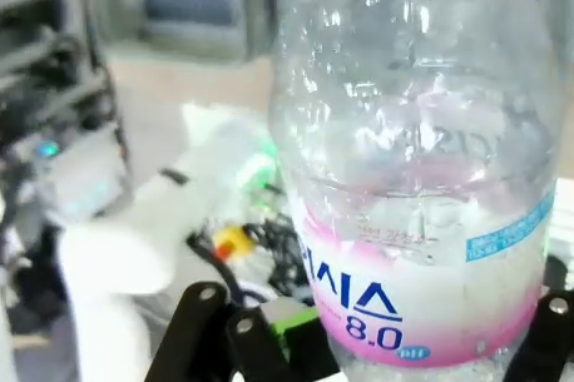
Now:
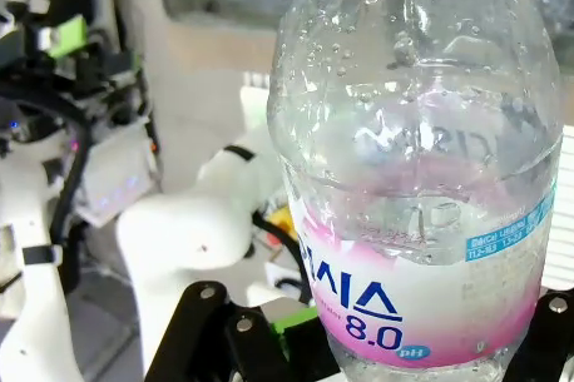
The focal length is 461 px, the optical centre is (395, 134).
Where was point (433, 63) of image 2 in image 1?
moved
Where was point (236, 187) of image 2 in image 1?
[170, 211]
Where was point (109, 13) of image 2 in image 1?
[80, 20]
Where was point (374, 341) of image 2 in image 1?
moved
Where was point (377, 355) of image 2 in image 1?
moved
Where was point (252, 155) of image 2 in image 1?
[186, 180]
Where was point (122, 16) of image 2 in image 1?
[92, 23]
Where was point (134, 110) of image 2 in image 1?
[104, 116]
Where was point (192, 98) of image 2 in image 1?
[159, 106]
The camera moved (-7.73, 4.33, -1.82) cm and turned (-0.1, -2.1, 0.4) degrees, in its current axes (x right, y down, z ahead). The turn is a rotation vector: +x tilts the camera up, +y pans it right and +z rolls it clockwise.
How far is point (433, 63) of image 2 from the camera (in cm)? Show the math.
In image 1: it moved, so can't triangulate
Depth ≈ 7.5 cm
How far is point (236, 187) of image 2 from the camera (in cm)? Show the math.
In image 1: (170, 211)
Lens distortion: too large to triangulate
Depth ≈ 66.0 cm
